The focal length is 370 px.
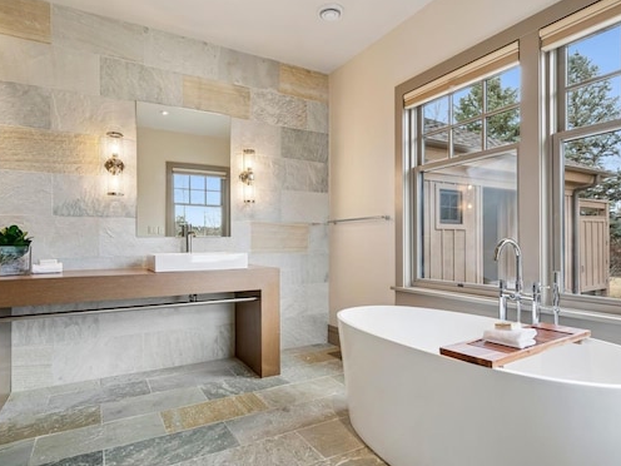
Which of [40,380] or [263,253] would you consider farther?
[263,253]

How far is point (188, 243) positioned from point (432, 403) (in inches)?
92.2

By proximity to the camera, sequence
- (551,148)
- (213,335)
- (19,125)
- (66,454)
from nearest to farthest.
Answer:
(66,454)
(551,148)
(19,125)
(213,335)

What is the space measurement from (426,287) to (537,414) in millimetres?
1746

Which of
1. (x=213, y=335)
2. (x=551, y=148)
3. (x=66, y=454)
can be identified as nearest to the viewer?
(x=66, y=454)

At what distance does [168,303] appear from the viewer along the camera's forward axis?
10.1 ft

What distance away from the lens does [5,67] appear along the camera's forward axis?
2.66 m

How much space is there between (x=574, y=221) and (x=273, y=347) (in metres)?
2.22

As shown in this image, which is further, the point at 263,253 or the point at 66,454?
the point at 263,253

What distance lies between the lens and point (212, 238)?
338cm

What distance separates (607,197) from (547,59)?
887mm

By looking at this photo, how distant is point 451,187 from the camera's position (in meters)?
2.95

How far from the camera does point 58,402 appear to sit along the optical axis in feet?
8.12

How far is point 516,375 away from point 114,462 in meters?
1.87

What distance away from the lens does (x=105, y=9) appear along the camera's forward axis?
2.90m

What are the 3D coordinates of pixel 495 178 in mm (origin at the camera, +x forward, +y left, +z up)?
(2632, -1279, 374)

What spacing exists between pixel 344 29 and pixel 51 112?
94.4 inches

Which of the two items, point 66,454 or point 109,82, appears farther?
point 109,82

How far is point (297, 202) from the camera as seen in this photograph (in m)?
3.83

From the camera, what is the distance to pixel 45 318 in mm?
2689

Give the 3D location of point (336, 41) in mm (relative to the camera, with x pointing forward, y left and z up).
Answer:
(3399, -227, 1702)

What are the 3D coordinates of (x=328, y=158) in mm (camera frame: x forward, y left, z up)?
(4032, -192, 791)

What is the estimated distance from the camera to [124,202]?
3.02 meters
